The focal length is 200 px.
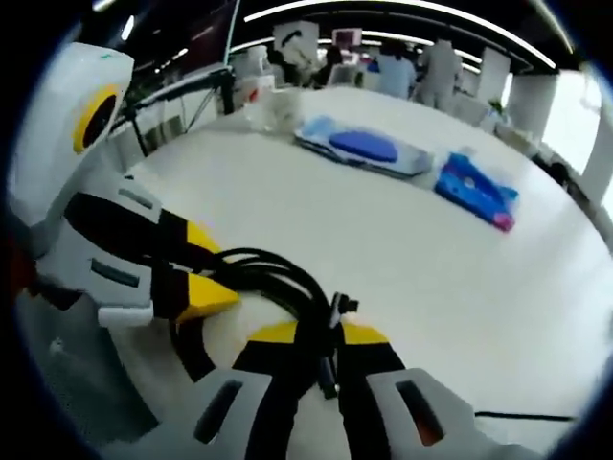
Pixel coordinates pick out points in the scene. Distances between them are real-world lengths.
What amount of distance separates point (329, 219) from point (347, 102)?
578 millimetres

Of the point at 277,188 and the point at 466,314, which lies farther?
the point at 277,188

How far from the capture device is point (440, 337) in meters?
0.112

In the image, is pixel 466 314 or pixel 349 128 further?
pixel 349 128

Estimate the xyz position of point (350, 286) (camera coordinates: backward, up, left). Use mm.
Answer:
(-144, -38, -25)

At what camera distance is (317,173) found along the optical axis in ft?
0.797

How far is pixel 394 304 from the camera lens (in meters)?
0.133

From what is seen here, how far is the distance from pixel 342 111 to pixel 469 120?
159.7 centimetres

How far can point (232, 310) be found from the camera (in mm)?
128

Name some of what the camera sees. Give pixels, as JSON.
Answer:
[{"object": "cable", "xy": [278, 278]}, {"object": "clear container", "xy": [273, 105]}]

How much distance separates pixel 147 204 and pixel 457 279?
0.797 ft

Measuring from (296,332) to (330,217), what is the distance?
0.403 feet

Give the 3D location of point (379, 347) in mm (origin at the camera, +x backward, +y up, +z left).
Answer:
(-75, -49, -28)

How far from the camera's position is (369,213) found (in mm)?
196

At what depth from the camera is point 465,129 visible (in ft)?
1.728

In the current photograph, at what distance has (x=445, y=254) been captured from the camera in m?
0.161

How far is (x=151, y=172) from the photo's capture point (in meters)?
0.273
